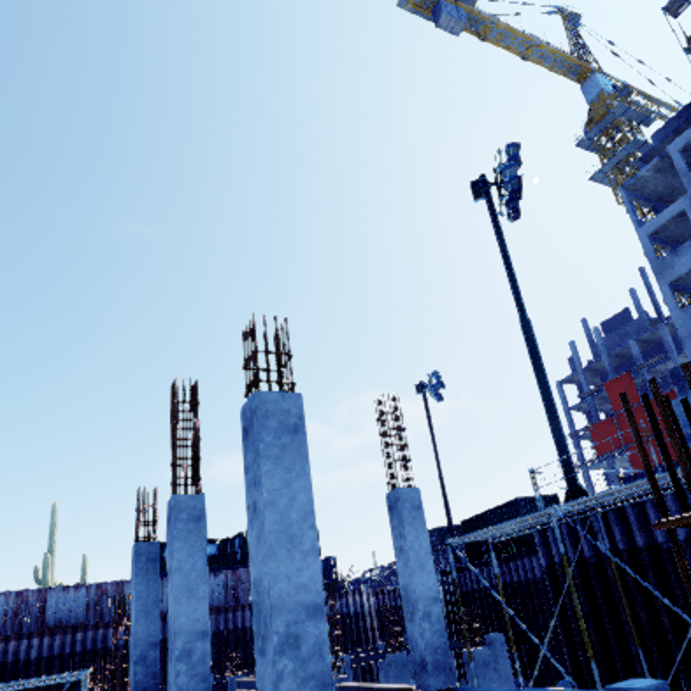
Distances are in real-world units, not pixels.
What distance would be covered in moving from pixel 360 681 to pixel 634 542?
2791cm

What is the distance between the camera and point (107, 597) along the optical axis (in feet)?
101

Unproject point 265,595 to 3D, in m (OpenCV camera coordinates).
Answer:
(-0.83, 2.63, 5.75)

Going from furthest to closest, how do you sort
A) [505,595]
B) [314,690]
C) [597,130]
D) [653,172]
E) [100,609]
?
[597,130] > [653,172] > [100,609] > [505,595] > [314,690]

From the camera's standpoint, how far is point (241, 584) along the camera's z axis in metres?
36.0

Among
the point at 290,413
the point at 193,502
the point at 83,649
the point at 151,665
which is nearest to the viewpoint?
the point at 290,413

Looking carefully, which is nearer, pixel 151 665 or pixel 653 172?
pixel 151 665

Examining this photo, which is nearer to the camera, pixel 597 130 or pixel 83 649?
pixel 83 649

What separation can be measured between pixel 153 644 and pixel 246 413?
9921 mm

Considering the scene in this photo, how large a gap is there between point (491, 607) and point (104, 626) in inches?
807

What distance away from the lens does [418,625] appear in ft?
37.8

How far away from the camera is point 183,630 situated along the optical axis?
9.55 m

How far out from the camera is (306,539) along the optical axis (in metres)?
6.09

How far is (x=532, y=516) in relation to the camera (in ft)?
41.6

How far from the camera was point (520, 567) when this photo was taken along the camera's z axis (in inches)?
998

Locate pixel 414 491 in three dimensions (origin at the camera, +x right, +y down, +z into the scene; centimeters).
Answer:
(164, 348, 1291)

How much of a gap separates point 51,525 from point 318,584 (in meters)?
44.7

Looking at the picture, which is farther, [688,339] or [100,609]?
[688,339]

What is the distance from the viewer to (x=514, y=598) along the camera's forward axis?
25.5 meters

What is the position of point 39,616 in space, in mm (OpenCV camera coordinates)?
(-16842, 15086, 30720)

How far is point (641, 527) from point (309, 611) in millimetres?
9439

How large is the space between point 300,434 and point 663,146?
1884 inches

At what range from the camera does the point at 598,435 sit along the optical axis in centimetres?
6588
